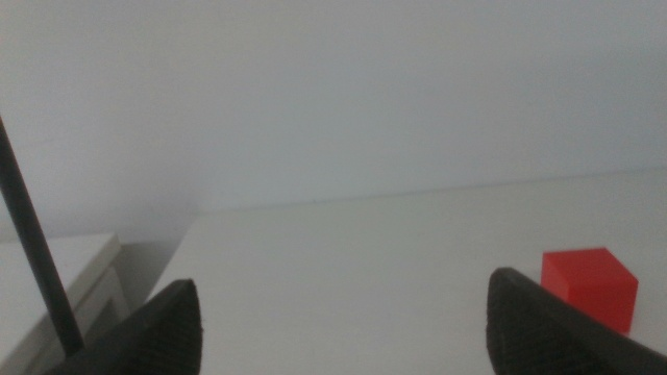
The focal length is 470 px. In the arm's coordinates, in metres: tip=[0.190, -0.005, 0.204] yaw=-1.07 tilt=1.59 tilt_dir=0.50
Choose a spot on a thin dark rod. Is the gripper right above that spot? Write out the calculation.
Thin dark rod: pixel (35, 245)
Going straight down, the gripper lands: below the picture
Error right in the picture ≈ -0.292 m
Error up in the picture ≈ 0.296 m
Picture right, in the arm's axes = (cos(yaw), sin(yaw)) = (cos(-1.07), sin(-1.07)) = (0.480, -0.877)
Picture up, in the arm's axes = (-sin(yaw), cos(yaw)) = (0.877, 0.480)
Move = error right × picture right + error up × picture up = -0.292 × (0.480, -0.877) + 0.296 × (0.877, 0.480) = (0.119, 0.398) m
New position = tip + move = (0.190, -0.005) + (0.119, 0.398) = (0.309, 0.393) m
Distance to move = √(0.119² + 0.398²) = 0.415 m
Lined up (within 0.02 m)? 0.415 ≥ 0.02, so no
